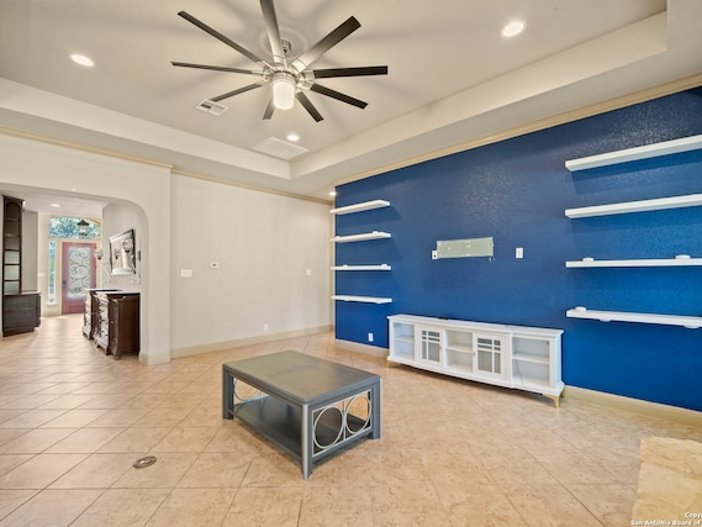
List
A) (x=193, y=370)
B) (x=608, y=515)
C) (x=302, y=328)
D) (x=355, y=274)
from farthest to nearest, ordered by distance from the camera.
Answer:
(x=302, y=328) > (x=355, y=274) > (x=193, y=370) > (x=608, y=515)

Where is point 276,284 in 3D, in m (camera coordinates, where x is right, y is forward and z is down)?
(-1.45, 6.32, 0.41)

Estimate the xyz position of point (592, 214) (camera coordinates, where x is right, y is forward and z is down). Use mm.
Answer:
(2286, 3161, -468)

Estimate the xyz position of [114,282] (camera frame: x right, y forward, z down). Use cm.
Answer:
(-519, 699, 40)

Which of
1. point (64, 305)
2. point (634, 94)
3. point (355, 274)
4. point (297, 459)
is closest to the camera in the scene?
point (297, 459)

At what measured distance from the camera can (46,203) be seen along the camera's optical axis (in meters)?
7.63

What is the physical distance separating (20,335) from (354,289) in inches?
279

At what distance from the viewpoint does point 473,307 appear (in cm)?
418

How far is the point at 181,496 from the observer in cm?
190

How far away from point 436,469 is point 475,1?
3261 mm

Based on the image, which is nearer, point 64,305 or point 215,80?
point 215,80

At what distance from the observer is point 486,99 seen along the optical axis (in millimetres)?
3363

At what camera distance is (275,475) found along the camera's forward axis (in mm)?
2117

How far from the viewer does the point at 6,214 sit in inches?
256

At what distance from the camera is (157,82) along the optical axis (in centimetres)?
319

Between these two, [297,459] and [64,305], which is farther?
[64,305]

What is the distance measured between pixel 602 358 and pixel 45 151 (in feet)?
21.2

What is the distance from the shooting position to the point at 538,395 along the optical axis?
3.47 m

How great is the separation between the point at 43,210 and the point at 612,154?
39.0ft

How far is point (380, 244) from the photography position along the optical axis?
17.1ft

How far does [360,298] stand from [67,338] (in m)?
6.05

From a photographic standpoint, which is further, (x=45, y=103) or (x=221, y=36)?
(x=45, y=103)

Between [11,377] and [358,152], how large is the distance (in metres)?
5.32
